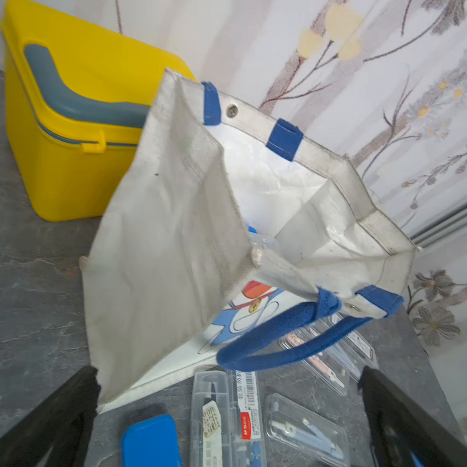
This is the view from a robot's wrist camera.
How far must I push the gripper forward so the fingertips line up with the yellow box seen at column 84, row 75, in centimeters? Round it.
20 cm
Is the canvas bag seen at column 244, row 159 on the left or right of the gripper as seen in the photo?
right
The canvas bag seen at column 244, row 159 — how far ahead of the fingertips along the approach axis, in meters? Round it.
0.27 m
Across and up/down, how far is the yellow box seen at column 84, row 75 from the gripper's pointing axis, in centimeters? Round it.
left by 13 cm; up by 10 cm
